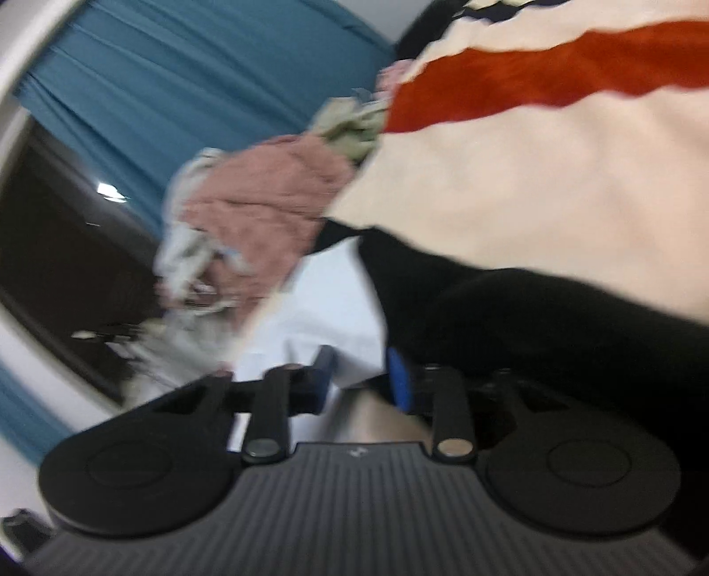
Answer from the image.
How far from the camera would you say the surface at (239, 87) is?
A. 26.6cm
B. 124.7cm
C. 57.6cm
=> B
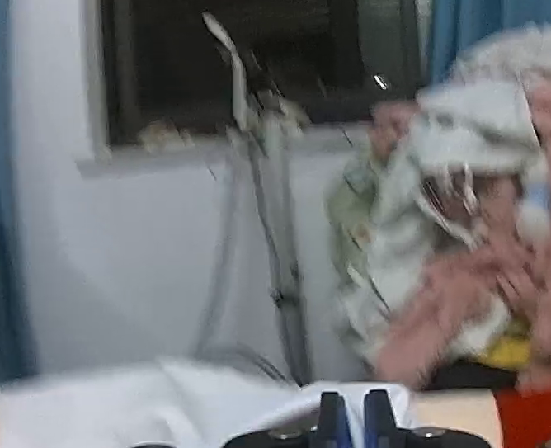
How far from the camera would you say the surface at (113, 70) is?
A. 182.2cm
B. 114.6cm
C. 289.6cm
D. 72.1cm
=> A
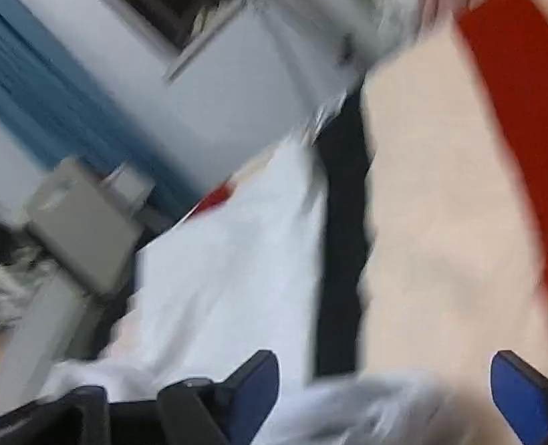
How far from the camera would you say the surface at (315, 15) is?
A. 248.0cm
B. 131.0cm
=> B
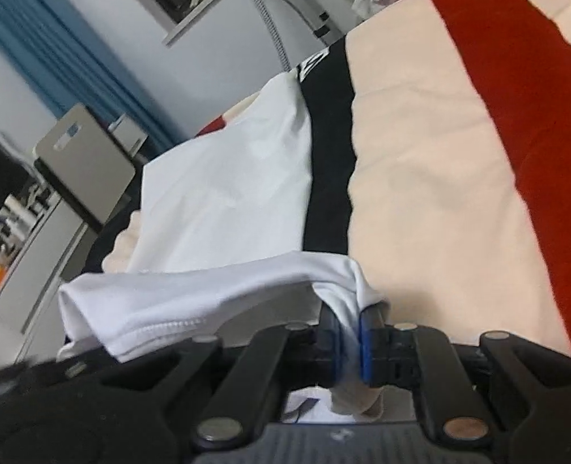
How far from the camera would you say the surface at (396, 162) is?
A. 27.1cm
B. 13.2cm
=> A
